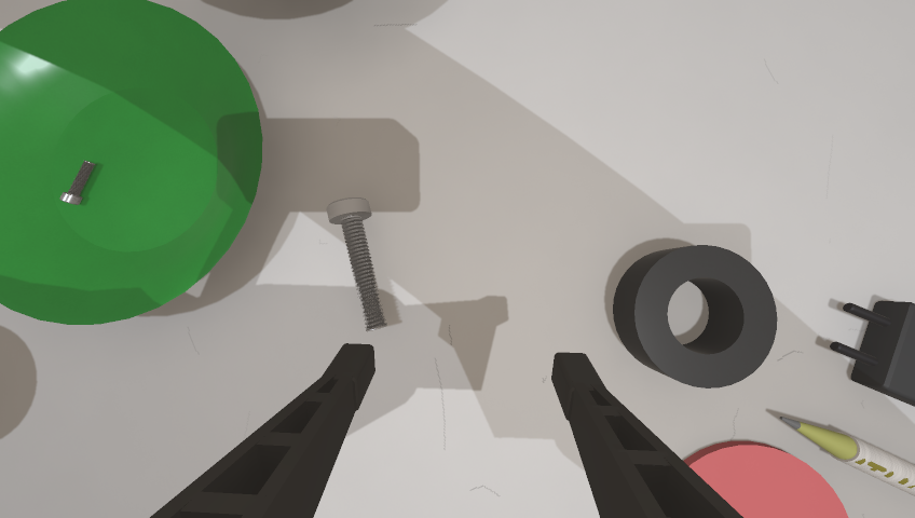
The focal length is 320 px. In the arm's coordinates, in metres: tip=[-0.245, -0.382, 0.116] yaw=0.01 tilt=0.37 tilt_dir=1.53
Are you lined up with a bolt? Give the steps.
Bolt: pixel (358, 254)
Going straight down, the gripper lands at: (461, 333)
Error right in the picture ≈ -0.048 m
Error up in the picture ≈ 0.035 m
Picture right, in the arm's axes = (cos(yaw), sin(yaw)) = (cos(0.01), sin(0.01)) = (1.000, 0.010)
Picture up, in the arm's axes = (-sin(yaw), cos(yaw)) = (-0.010, 1.000)
Move = error right · picture right + error up · picture up = -0.048 · (1.000, 0.010) + 0.035 · (-0.010, 1.000) = (-0.048, 0.035) m
Goal = tip + move = (-0.245, -0.382) + (-0.048, 0.035) = (-0.293, -0.347) m
Length of the move = √((-0.048)² + 0.035²) = 0.059 m
Lined up (within 0.02 m)? 0.059 ≥ 0.02, so no
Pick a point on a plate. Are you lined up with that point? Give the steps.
Plate: pixel (142, 147)
Going straight down, the gripper lands at: (461, 333)
Error right in the picture ≈ -0.158 m
Error up in the picture ≈ 0.084 m
Picture right, in the arm's axes = (cos(yaw), sin(yaw)) = (cos(0.01), sin(0.01)) = (1.000, 0.010)
Picture up, in the arm's axes = (-sin(yaw), cos(yaw)) = (-0.010, 1.000)
Move = error right · picture right + error up · picture up = -0.158 · (1.000, 0.010) + 0.084 · (-0.010, 1.000) = (-0.159, 0.082) m
Goal = tip + move = (-0.245, -0.382) + (-0.159, 0.082) = (-0.404, -0.300) m
Length of the move = √((-0.159)² + 0.082²) = 0.179 m
Lined up (within 0.02 m)? 0.179 ≥ 0.02, so no
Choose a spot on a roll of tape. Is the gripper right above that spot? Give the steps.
Roll of tape: pixel (725, 330)
Going straight down, the gripper lands at: (461, 333)
Error right in the picture ≈ 0.116 m
Error up in the picture ≈ 0.008 m
Picture right, in the arm's axes = (cos(yaw), sin(yaw)) = (cos(0.01), sin(0.01)) = (1.000, 0.010)
Picture up, in the arm's axes = (-sin(yaw), cos(yaw)) = (-0.010, 1.000)
Move = error right · picture right + error up · picture up = 0.116 · (1.000, 0.010) + 0.008 · (-0.010, 1.000) = (0.116, 0.009) m
Goal = tip + move = (-0.245, -0.382) + (0.116, 0.009) = (-0.129, -0.373) m
Length of the move = √(0.116² + 0.009²) = 0.116 m
Lined up (within 0.02 m)? 0.116 ≥ 0.02, so no
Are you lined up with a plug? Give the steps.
Plug: pixel (885, 350)
Going straight down, the gripper lands at: (461, 333)
Error right in the picture ≈ 0.188 m
Error up in the picture ≈ 0.002 m
Picture right, in the arm's axes = (cos(yaw), sin(yaw)) = (cos(0.01), sin(0.01)) = (1.000, 0.010)
Picture up, in the arm's axes = (-sin(yaw), cos(yaw)) = (-0.010, 1.000)
Move = error right · picture right + error up · picture up = 0.188 · (1.000, 0.010) + 0.002 · (-0.010, 1.000) = (0.188, 0.004) m
Goal = tip + move = (-0.245, -0.382) + (0.188, 0.004) = (-0.057, -0.378) m
Length of the move = √(0.188² + 0.004²) = 0.188 m
Lined up (within 0.02 m)? 0.188 ≥ 0.02, so no
